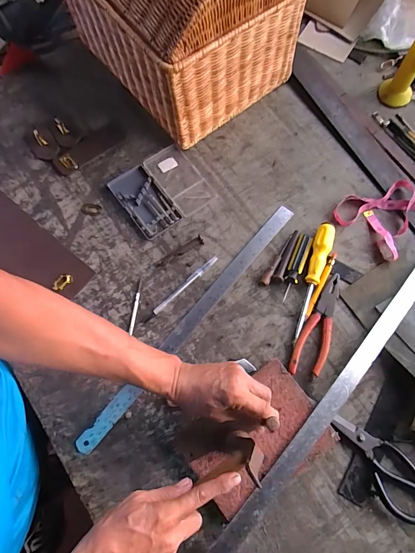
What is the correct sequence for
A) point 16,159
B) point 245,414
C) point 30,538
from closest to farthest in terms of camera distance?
1. point 245,414
2. point 30,538
3. point 16,159

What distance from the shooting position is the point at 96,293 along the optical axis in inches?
21.89

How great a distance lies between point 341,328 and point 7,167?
2.063ft

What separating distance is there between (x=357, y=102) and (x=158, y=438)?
70.3 cm

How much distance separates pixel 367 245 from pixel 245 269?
0.214 metres

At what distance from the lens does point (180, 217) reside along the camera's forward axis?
593mm

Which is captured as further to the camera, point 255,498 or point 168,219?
point 168,219

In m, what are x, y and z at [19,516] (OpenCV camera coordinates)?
(-0.241, 0.311, 0.445)

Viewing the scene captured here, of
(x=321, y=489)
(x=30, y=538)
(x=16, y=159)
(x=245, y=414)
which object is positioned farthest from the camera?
(x=16, y=159)

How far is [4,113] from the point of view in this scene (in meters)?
0.686

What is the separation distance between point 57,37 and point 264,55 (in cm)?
45.6

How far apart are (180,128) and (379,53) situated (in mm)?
459

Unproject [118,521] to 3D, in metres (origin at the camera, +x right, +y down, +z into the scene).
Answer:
(-0.086, 0.238, 0.328)

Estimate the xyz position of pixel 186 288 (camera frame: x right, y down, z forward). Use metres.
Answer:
(-0.032, 0.021, 0.553)

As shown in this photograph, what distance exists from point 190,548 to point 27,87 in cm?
82.0

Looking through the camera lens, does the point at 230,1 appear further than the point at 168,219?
No

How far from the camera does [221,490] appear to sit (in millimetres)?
360

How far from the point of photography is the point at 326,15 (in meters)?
0.770

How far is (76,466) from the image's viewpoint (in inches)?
18.58

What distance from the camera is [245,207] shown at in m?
0.607

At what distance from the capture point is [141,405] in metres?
0.495

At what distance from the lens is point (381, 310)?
528 mm

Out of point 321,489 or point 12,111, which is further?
point 12,111
